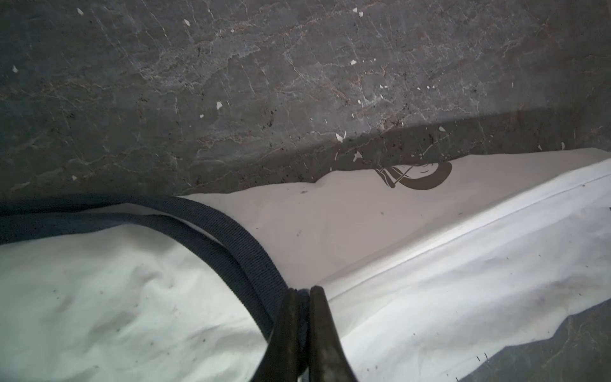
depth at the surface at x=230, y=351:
16.3 cm
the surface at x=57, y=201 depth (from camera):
15.2 cm
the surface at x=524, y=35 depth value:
30.1 cm
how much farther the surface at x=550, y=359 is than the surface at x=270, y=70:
5.1 cm
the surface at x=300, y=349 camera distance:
7.2 cm
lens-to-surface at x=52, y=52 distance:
16.2 cm
